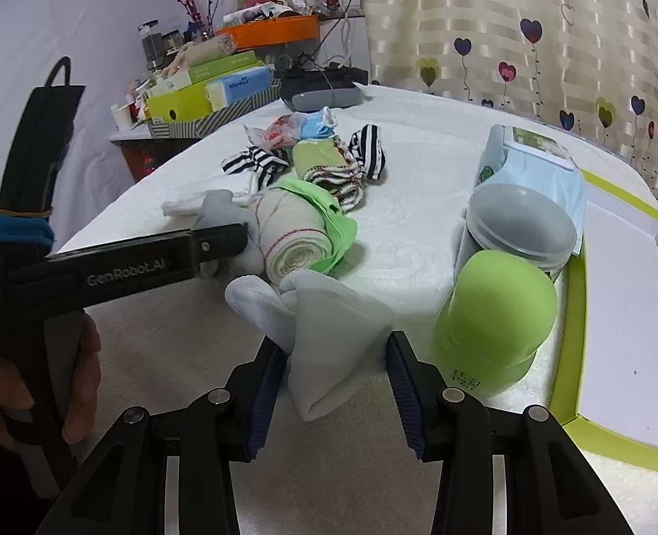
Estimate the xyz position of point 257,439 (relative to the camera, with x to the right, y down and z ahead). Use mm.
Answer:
(-20, 48, 71)

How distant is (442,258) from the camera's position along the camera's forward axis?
201mm

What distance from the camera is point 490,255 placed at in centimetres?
11.9

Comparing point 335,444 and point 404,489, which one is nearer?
point 404,489

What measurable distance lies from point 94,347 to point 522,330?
19.7 cm

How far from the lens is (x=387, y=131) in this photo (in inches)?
14.40

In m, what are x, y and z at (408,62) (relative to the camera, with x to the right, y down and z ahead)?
(0.186, -0.481, 0.556)

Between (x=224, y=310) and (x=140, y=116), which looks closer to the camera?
(x=224, y=310)

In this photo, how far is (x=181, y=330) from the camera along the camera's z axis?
179 mm

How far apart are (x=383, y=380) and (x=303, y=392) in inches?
2.57

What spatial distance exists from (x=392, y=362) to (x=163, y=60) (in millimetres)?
1199

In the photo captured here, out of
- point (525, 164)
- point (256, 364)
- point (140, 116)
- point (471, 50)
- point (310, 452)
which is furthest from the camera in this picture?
point (140, 116)

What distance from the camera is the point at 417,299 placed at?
17.9cm

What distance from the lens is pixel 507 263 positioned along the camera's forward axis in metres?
0.114

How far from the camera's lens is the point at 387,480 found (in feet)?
0.358

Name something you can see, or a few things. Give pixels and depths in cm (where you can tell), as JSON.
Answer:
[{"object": "green-rimmed box lid", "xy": [632, 308]}, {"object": "white sock", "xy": [329, 327], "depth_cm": 10.0}, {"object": "green bottle", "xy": [493, 322], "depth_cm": 9.9}, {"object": "clear jar", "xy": [517, 231]}, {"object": "wipes pack", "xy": [536, 164], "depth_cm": 16.7}]

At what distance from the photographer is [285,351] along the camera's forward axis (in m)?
0.104

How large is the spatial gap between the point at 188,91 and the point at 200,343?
551 mm
